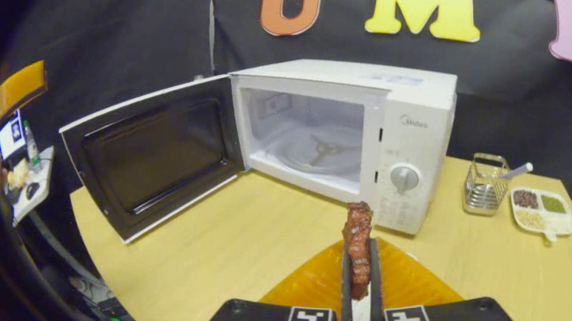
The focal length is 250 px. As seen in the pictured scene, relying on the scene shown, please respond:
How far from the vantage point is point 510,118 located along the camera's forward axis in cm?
46.6

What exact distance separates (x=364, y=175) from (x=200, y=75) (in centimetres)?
97.1

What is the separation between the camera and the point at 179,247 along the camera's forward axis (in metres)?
0.394

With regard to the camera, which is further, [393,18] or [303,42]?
[303,42]

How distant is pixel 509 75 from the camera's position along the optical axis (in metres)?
0.419

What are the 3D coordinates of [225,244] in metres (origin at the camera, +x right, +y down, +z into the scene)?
(-0.112, 0.163, 0.397)

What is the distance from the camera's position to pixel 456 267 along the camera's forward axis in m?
0.275

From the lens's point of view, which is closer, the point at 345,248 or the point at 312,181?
the point at 345,248

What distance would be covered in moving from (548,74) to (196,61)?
1.342 meters

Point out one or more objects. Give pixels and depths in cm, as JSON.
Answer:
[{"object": "food", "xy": [358, 240], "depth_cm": 13.0}, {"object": "microwave oven", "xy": [348, 132], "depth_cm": 66.1}]

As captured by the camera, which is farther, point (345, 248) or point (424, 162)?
point (424, 162)

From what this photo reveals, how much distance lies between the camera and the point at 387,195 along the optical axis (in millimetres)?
341

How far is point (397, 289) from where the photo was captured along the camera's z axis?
8.3cm

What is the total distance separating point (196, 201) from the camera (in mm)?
511

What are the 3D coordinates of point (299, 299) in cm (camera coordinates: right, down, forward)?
(0.1, 6.4, 8.5)

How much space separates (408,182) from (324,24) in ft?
2.251

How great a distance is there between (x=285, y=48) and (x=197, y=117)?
545 mm

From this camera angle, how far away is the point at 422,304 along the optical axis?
0.224 feet
